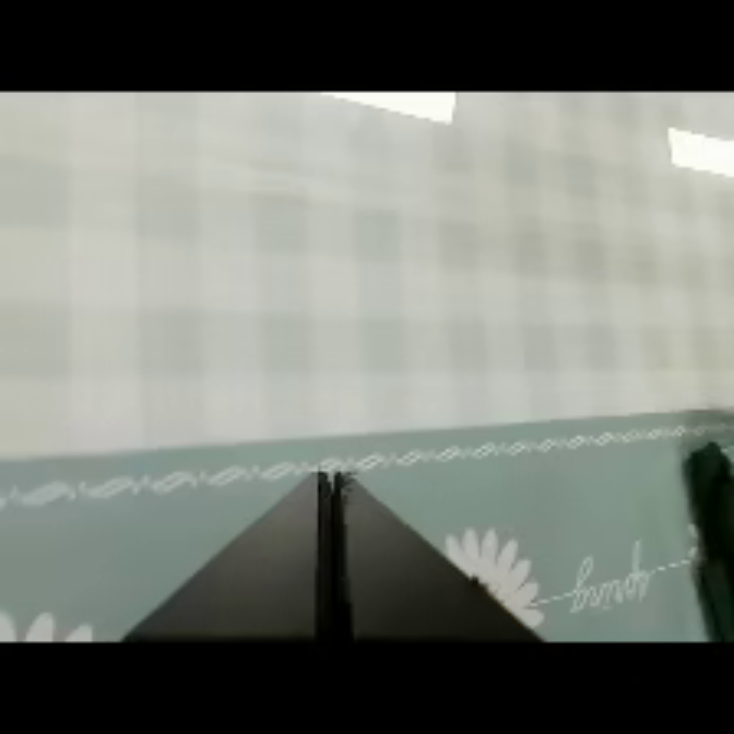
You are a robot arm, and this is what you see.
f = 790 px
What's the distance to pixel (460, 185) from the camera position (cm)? Depth: 60 cm.
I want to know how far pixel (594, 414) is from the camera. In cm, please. 65 cm or so.
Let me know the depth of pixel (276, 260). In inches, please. Maybe 20 in.
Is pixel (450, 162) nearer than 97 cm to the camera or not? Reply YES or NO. YES.
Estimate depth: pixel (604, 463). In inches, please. It's about 25 in away.
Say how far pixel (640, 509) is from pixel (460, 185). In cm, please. Estimated: 31 cm.
